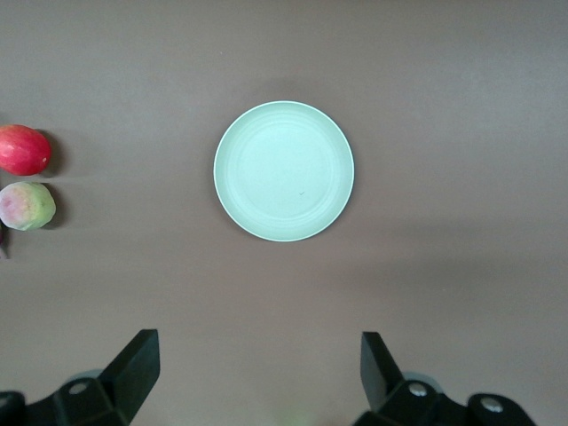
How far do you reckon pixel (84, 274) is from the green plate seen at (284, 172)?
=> ~0.403 m
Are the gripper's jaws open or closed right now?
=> Open, with a wide gap
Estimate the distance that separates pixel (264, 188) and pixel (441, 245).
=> ~0.322 m
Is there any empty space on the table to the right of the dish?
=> Yes, the surface on that side is clear.
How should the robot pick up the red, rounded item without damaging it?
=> Grip it gently around its sides so it doesn't bruise or roll away.
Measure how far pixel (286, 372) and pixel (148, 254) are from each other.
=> ~0.333 m
